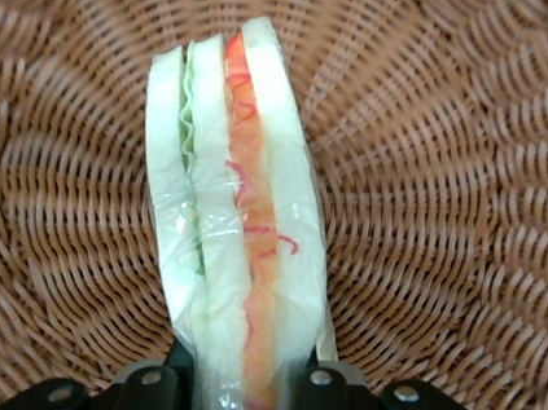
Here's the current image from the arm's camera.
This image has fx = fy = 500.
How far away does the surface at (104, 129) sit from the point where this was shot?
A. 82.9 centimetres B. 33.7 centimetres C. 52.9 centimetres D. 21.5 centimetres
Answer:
D. 21.5 centimetres
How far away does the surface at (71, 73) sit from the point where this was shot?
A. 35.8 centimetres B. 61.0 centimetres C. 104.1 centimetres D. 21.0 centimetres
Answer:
D. 21.0 centimetres
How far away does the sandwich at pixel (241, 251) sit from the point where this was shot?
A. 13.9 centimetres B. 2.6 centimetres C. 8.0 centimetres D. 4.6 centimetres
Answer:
A. 13.9 centimetres
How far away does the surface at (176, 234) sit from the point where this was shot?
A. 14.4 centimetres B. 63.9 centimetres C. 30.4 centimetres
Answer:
A. 14.4 centimetres
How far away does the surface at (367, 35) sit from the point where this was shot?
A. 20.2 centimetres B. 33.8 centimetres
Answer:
A. 20.2 centimetres
